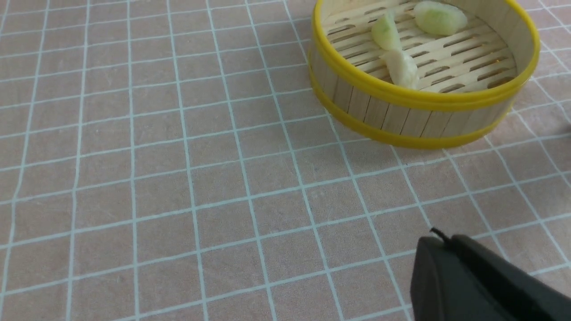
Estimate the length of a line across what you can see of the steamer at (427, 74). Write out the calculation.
Real size ~ 20.4 cm
Endpoints: (309, 74), (532, 74)
Apparent size = 532 - 309 = 223 px
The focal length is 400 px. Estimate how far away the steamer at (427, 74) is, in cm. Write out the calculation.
Distance from the camera = focal length * real size / apparent size = 400 * 20.4 / 223 = 36.6 cm
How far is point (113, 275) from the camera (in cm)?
30.9
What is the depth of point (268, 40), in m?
0.473
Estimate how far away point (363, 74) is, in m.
0.351
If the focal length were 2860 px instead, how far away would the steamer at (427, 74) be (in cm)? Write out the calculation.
Distance from the camera = focal length * real size / apparent size = 2860 * 20.4 / 223 = 261.6 cm
